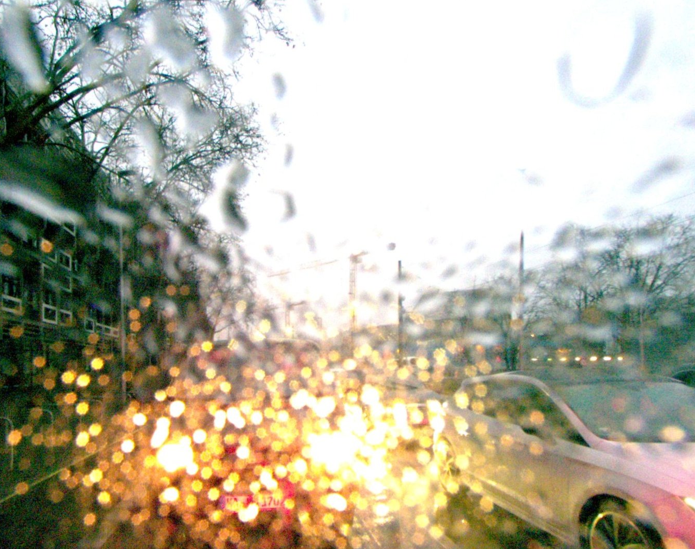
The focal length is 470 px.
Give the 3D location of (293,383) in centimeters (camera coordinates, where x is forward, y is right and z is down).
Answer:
(528, -64, 126)

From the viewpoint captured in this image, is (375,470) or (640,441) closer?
(640,441)

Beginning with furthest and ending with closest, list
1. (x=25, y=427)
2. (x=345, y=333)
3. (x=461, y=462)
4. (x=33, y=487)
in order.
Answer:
(x=345, y=333) → (x=25, y=427) → (x=33, y=487) → (x=461, y=462)

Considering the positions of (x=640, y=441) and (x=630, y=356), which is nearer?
(x=640, y=441)

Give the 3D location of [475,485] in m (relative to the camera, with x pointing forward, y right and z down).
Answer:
(4.72, 1.28, 2.14)

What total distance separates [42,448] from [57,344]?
74.8 feet

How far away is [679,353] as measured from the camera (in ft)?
146

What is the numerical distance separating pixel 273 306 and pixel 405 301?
28.4 m

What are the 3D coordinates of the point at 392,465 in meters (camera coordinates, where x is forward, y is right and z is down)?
(9.31, 0.89, 3.90)

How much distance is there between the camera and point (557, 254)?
63498 millimetres

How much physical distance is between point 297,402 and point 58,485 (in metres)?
4.38

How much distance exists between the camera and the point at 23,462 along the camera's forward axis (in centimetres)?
729

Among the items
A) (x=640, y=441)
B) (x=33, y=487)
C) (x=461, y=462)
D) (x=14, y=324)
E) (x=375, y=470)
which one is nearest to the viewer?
(x=640, y=441)

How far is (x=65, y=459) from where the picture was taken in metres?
7.81

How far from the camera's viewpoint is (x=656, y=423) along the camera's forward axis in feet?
15.5

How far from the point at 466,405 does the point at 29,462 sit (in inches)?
302

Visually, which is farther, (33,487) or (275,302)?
(275,302)

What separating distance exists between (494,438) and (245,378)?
8.92 feet

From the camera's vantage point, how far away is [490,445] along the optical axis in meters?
4.60

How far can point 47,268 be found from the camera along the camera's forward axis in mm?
27270

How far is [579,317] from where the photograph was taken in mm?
56753

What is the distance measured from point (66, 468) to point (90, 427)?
5.65 metres

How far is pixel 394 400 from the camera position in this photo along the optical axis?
385 inches
